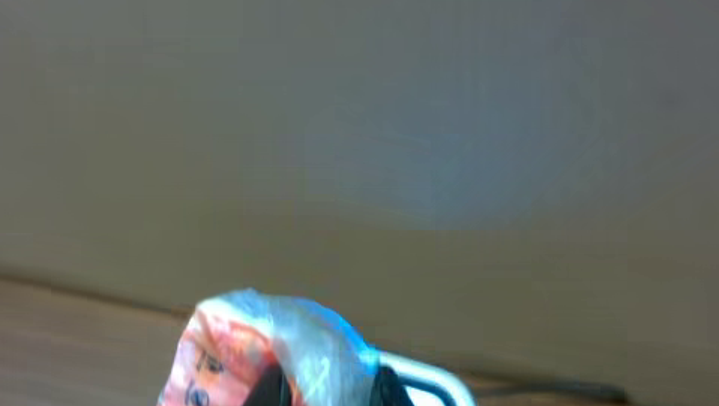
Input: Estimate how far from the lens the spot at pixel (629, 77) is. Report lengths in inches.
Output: approximately 7 inches
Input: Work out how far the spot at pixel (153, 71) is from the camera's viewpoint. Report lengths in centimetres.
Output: approximately 26 centimetres
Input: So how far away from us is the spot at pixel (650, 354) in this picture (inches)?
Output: approximately 10 inches
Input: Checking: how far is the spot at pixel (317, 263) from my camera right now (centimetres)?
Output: approximately 31 centimetres
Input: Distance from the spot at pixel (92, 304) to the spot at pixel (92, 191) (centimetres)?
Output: approximately 15 centimetres
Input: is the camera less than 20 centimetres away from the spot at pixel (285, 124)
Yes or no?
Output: no
